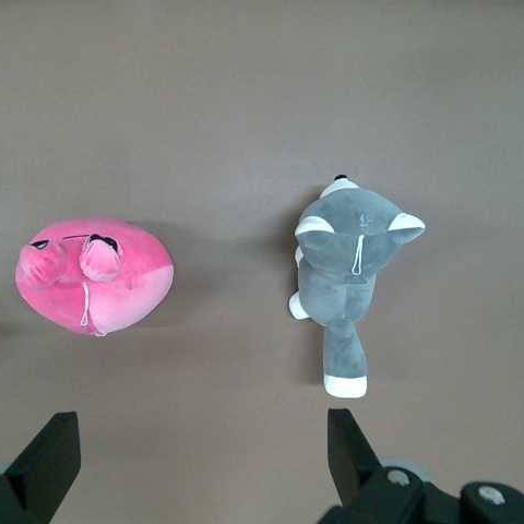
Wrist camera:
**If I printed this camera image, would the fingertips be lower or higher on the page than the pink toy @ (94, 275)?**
lower

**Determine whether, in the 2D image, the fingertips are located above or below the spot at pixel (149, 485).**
above

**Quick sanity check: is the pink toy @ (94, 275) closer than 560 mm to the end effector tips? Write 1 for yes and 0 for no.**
1

